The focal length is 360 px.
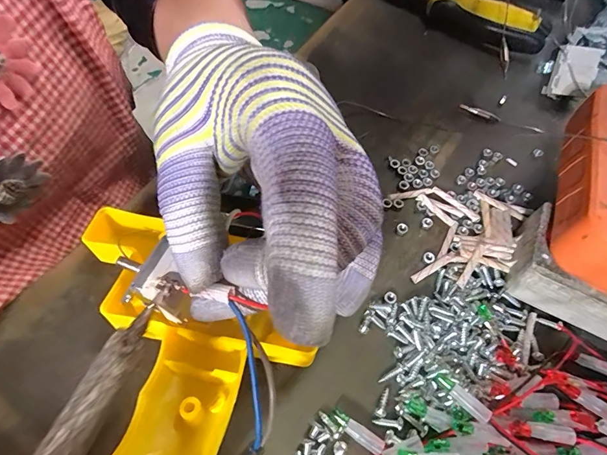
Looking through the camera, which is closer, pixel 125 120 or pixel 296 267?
pixel 296 267

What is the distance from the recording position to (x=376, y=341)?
19.3cm

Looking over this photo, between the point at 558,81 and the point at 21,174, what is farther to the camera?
the point at 558,81

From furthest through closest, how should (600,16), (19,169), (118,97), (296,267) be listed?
(600,16), (118,97), (19,169), (296,267)

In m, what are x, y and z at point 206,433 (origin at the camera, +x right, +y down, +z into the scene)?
(-0.039, 0.084, 0.148)

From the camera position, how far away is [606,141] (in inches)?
7.04

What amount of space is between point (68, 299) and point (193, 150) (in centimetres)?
11.9

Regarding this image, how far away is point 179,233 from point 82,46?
13.5 cm

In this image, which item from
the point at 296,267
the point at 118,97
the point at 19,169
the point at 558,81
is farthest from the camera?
the point at 558,81

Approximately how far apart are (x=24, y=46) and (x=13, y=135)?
0.132 ft

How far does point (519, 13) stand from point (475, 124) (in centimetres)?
13.3

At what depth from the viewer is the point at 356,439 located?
0.543ft

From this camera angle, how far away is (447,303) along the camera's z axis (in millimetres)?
196

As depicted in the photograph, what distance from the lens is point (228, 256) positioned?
122mm

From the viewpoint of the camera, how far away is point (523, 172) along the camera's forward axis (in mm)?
258

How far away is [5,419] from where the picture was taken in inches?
6.60

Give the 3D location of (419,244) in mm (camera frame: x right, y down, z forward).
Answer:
(72, 11, 221)

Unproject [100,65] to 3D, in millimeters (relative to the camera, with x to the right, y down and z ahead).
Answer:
(-112, -90, 207)

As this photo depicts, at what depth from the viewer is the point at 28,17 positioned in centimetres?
17.3

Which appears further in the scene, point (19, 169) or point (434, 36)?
point (434, 36)

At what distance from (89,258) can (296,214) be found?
0.17 m

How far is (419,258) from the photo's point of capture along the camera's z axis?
216 millimetres
